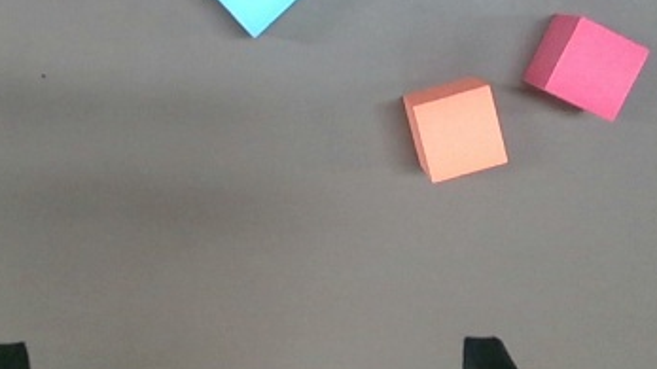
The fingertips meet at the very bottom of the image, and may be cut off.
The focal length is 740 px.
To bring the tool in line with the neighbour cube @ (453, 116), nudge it right.
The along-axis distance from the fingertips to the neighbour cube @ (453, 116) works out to 39.2 cm.
